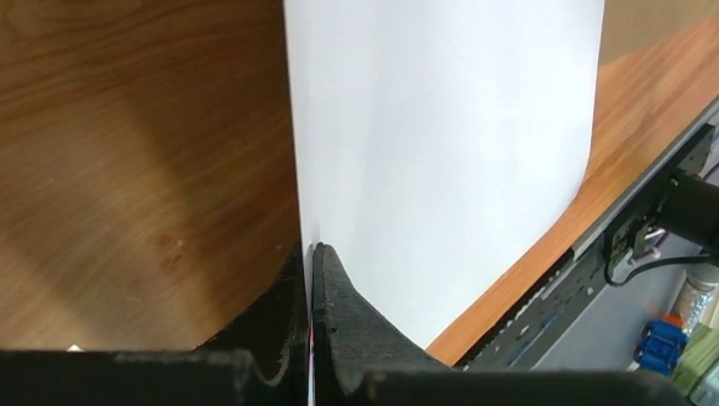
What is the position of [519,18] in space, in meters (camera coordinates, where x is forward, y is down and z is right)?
(0.280, -0.096, 0.083)

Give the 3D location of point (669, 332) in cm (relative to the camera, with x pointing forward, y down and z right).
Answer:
(84.9, 19.8, 47.3)

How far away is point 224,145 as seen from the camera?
7.84 inches

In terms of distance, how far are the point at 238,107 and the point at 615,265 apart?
511mm

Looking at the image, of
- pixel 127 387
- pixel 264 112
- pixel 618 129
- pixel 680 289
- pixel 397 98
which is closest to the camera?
pixel 127 387

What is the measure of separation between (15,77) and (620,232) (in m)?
0.549

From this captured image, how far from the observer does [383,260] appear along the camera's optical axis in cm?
28.0

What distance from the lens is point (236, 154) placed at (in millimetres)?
205

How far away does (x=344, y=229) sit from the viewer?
0.244 m

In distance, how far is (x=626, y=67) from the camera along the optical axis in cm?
40.9

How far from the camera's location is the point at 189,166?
193 millimetres

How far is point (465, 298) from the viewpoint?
0.378 m

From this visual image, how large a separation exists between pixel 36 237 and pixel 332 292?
0.389 feet

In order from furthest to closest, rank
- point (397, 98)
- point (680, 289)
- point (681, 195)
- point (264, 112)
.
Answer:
point (680, 289), point (681, 195), point (397, 98), point (264, 112)

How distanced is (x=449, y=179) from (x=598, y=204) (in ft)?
0.848

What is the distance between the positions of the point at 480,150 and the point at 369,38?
4.90 inches

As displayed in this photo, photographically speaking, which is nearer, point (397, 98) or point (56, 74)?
point (56, 74)

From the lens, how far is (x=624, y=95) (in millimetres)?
428

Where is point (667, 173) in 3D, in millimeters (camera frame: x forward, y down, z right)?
(571, -31, 318)

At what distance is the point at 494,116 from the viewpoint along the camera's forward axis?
0.996 feet

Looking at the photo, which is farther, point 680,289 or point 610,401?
point 680,289

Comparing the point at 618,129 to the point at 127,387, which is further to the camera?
the point at 618,129

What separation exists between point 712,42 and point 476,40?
37.3 cm
